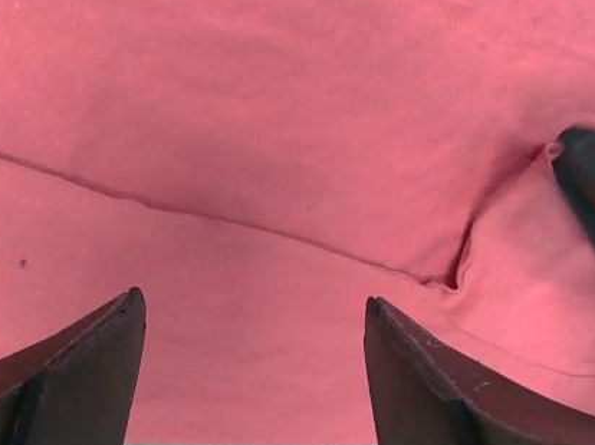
The separation between the fingertips and the cloth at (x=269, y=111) measures one hundred thirty-nine millimetres.
